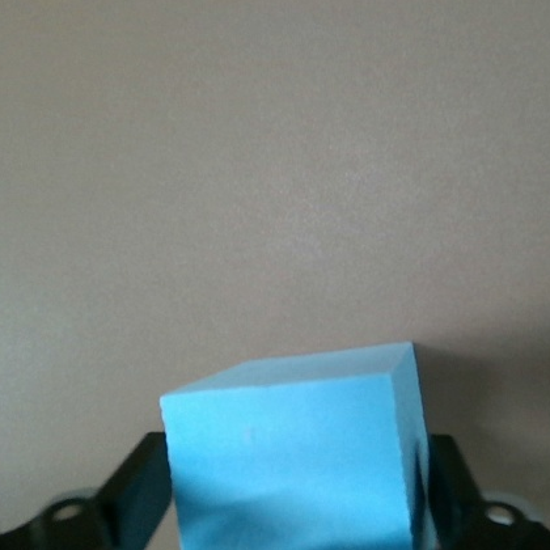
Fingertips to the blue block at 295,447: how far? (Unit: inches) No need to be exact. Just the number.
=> 2
